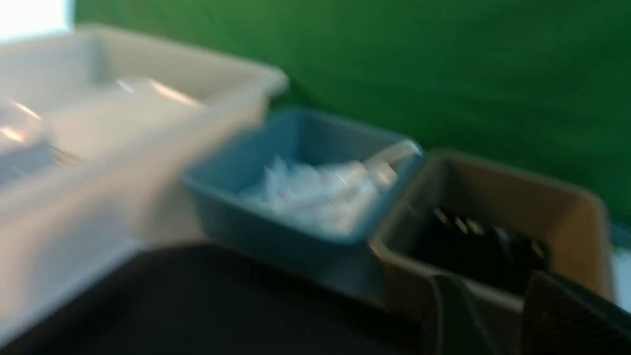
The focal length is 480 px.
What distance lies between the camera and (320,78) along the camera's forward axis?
739mm

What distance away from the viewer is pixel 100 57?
86.3 centimetres

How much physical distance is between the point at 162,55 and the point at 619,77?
664 millimetres

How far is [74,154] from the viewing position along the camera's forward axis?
0.592 meters

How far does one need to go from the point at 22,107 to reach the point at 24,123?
0.028 m

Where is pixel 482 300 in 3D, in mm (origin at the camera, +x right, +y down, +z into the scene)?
(144, 106, 414)

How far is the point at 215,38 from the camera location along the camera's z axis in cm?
79.5

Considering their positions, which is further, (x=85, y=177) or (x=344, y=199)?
(x=344, y=199)

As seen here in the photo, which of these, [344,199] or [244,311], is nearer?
[244,311]

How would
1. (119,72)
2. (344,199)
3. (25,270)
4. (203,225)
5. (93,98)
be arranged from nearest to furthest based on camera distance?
(25,270) < (203,225) < (344,199) < (93,98) < (119,72)

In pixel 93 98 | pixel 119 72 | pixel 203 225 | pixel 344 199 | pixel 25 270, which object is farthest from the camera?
pixel 119 72

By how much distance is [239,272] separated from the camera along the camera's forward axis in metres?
0.524

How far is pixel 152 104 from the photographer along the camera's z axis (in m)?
0.751

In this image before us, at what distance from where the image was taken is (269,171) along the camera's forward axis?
0.684 meters

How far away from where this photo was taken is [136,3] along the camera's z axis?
0.845 m

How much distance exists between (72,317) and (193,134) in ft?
0.752

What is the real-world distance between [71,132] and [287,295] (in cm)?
37.4

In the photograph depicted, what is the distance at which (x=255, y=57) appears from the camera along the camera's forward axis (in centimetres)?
77.5

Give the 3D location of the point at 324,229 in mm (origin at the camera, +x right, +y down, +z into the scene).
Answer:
(11, 64, 593)

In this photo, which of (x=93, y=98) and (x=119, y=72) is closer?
(x=93, y=98)

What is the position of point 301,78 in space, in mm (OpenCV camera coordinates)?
(-21, -154, 753)

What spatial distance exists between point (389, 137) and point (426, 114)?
6.3 centimetres

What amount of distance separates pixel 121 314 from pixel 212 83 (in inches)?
17.17
